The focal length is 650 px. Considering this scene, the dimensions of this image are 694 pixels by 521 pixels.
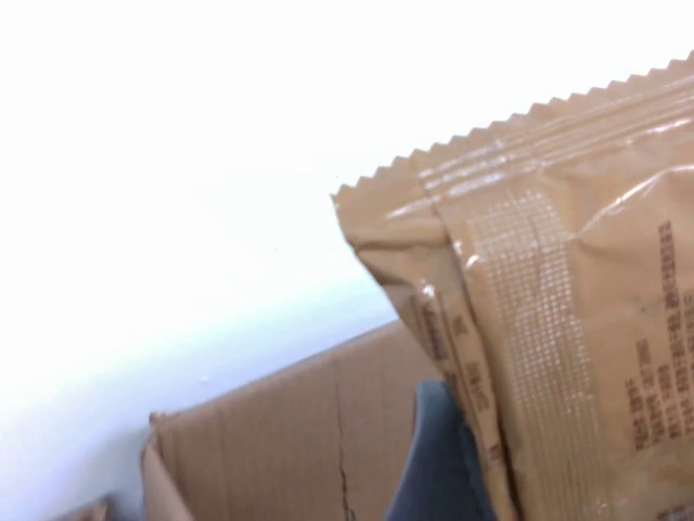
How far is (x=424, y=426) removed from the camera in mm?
95

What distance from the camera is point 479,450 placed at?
0.283 ft

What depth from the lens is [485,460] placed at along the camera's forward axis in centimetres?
8.4

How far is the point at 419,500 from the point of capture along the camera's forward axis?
0.078 meters

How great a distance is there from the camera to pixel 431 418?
0.097 meters

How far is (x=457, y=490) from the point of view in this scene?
7.9cm

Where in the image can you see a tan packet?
(564, 327)

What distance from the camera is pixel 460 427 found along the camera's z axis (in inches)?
3.63

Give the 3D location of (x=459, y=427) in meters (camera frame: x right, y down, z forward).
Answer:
(0.016, 0.022, 0.092)

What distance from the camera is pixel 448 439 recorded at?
3.55 inches
